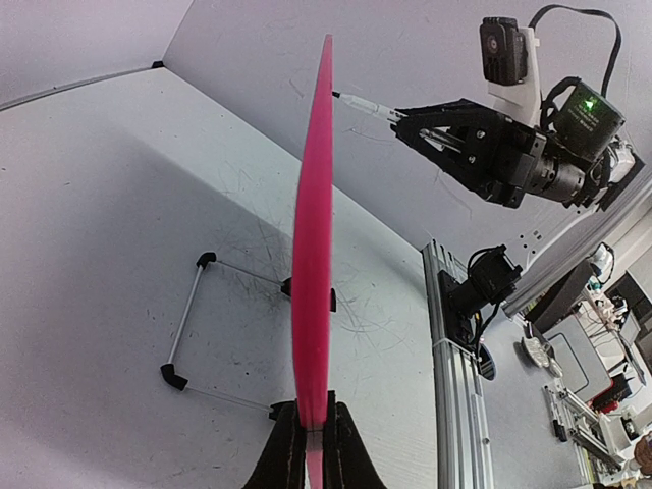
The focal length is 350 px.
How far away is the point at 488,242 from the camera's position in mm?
749

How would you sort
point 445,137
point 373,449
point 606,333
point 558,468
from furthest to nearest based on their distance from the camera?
point 606,333
point 558,468
point 373,449
point 445,137

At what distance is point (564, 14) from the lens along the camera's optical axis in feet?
1.522

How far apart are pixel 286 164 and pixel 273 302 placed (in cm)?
33.7

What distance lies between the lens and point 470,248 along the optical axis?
2.513ft

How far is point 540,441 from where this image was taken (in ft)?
1.674

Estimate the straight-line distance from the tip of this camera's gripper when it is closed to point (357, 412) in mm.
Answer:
286

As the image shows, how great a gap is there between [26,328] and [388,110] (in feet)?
1.052

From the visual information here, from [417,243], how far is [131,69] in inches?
28.78

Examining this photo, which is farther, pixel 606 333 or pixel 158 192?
pixel 606 333

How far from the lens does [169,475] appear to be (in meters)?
0.194

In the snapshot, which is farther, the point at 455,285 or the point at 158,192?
the point at 455,285

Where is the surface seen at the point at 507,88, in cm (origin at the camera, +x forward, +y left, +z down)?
(23.0, -15.2, -11.9)

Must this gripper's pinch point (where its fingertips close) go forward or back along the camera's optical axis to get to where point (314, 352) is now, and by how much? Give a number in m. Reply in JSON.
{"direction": "back", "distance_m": 0.027}

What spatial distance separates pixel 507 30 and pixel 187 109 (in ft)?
1.733

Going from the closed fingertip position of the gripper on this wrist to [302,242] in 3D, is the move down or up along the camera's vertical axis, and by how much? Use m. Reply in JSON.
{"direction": "up", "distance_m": 0.051}

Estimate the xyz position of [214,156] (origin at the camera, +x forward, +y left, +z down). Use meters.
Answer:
(0.514, 0.160, -0.127)

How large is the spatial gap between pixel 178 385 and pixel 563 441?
32.71 inches

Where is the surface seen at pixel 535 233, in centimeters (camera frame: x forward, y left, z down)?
(52.3, -37.9, -0.8)

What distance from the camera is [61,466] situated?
0.151 meters

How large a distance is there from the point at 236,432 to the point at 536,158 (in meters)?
0.321

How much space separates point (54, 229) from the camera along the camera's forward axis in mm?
263

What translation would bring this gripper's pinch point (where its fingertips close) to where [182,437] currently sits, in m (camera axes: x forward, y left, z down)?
(0.128, 0.103, 0.101)

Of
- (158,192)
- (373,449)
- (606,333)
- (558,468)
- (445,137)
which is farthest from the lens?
(606,333)

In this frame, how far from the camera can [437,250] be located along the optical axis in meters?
0.753

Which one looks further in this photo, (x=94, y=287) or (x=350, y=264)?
(x=350, y=264)

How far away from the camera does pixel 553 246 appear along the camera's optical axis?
704 mm
